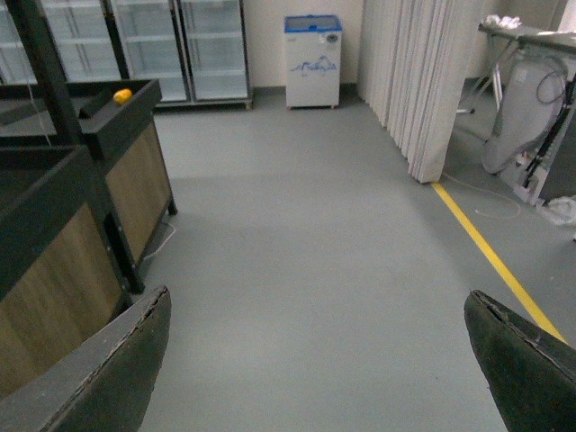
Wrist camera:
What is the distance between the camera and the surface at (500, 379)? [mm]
About 85 millimeters.
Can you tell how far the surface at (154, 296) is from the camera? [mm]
Depth: 90 millimeters.
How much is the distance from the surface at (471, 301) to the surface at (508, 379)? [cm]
They're about 2.1 centimeters apart.
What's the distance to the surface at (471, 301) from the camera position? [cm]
It's roughly 9.7 centimeters from the lens.
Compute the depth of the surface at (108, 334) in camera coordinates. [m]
Its depth is about 0.077 meters.
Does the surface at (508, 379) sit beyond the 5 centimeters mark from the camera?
yes
